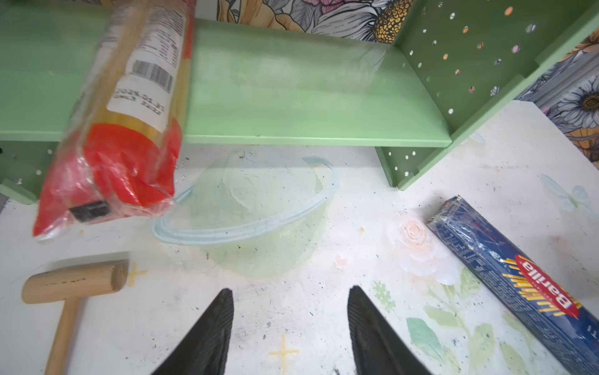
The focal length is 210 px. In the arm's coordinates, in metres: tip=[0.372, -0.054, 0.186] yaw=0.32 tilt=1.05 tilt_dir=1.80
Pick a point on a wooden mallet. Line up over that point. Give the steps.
Wooden mallet: at (73, 283)
Going straight down, the gripper lands at: (265, 318)
Gap right in the picture ≈ -0.187 m
Gap up in the picture ≈ 0.026 m
Picture right, in the arm's axes = (cos(yaw), sin(yaw)) = (cos(0.32), sin(0.32)) = (0.949, 0.315)
Picture up, in the arm's axes = (-sin(yaw), cos(yaw)) = (-0.315, 0.949)
Move = gap right * picture right + gap up * picture up = -0.187 * (0.949, 0.315) + 0.026 * (-0.315, 0.949) = (-0.186, -0.034) m
Goal = tip + move = (0.372, -0.054) + (-0.186, -0.034) = (0.186, -0.088) m
Distance to move = sqrt((-0.186)^2 + (-0.034)^2) = 0.189 m
Already lined up (within 0.02 m)? 0.189 >= 0.02, so no
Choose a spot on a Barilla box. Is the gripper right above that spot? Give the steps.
Barilla box: at (508, 276)
Going straight down, the gripper lands at: (265, 318)
Gap right in the picture ≈ 0.316 m
Gap up in the picture ≈ 0.043 m
Picture right, in the arm's axes = (cos(yaw), sin(yaw)) = (cos(0.32), sin(0.32)) = (0.949, 0.315)
Picture up, in the arm's axes = (-sin(yaw), cos(yaw)) = (-0.315, 0.949)
Move = gap right * picture right + gap up * picture up = 0.316 * (0.949, 0.315) + 0.043 * (-0.315, 0.949) = (0.286, 0.140) m
Goal = tip + move = (0.372, -0.054) + (0.286, 0.140) = (0.658, 0.086) m
Distance to move = sqrt(0.286^2 + 0.140^2) = 0.318 m
Lined up (within 0.02 m)? 0.318 >= 0.02, so no
